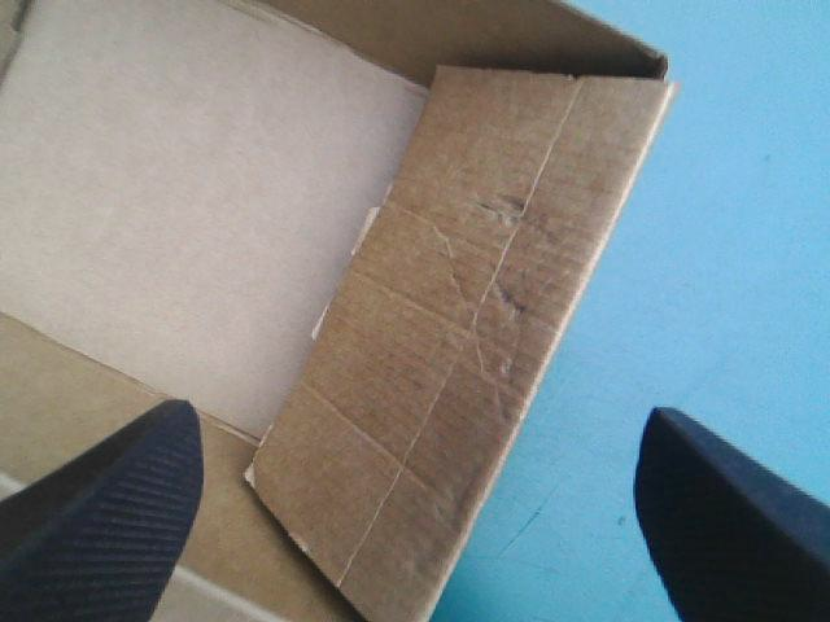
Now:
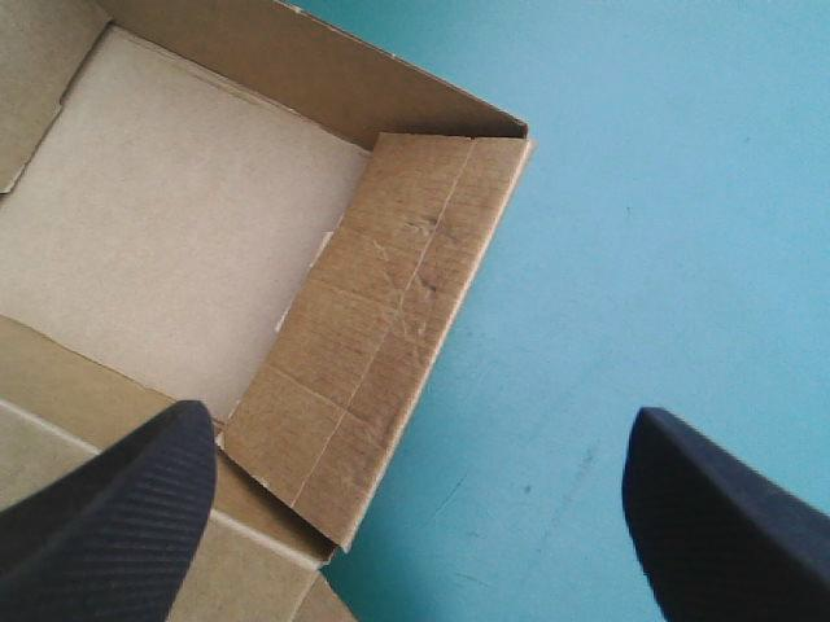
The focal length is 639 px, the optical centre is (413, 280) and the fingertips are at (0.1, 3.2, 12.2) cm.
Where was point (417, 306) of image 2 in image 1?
[498, 331]
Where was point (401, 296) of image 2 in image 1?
[474, 312]
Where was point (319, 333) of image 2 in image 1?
[366, 350]
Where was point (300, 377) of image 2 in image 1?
[343, 408]
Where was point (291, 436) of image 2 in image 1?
[334, 487]
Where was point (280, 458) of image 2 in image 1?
[322, 515]
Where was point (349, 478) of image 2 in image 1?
[411, 564]
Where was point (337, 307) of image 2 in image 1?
[388, 316]
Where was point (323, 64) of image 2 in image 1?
out of view
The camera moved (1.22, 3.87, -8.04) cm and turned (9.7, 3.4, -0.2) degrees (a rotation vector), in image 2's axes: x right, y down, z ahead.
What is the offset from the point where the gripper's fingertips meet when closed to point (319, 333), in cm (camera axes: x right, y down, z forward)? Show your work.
Same point in image 1: (366, 350)
Lens distortion: small
Without the rotation = (366, 350) rotated by (-9.7, -3.4, 0.2) degrees = (325, 463)
Shift in y = 463 - 333 = 130 px
Pixels from centre = 463 - 280 = 183 px
Depth = (focal length * move down - pixels from centre * move ahead) / shift = (639 * 3.87 - 183 * (-8.04)) / 130 = (2472.93 - (-1471.32)) / 130 = 3944.25 / 130 = 30.3 cm
Right of the camera = (x - centre x) * depth / focal length = (319 - 413) * 30.3 / 639 = -4.5 cm
Down from the camera = (y - centre y) * depth / focal length = (333 - 280) * 30.3 / 639 = 2.5 cm
From the fingertips = (right, down, depth) - fingertips = (-4.5, 2.5, 30.3) - (0.1, 3.2, 12.2) = (-4.6, -0.7, 18.1) cm
Is that point where the fingertips would close? no
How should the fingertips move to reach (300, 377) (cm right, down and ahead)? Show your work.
Same point in image 1: (343, 408)
Lens distortion: small
Without the rotation = (343, 408) rotated by (-9.7, -3.4, 0.2) degrees = (299, 527)
Shift in y = 527 - 377 = 150 px
Pixels from centre = 527 - 280 = 247 px
Depth = (focal length * move down - pixels from centre * move ahead) / shift = (639 * 3.87 - 247 * (-8.04)) / 150 = (2472.93 - (-1985.88)) / 150 = 4458.81 / 150 = 29.7 cm
Right of the camera = (x - centre x) * depth / focal length = (300 - 413) * 29.7 / 639 = -5.3 cm
Down from the camera = (y - centre y) * depth / focal length = (377 - 280) * 29.7 / 639 = 4.5 cm
From the fingertips = (right, down, depth) - fingertips = (-5.3, 4.5, 29.7) - (0.1, 3.2, 12.2) = (-5.4, 1.3, 17.5) cm
Is that point where the fingertips would close? no
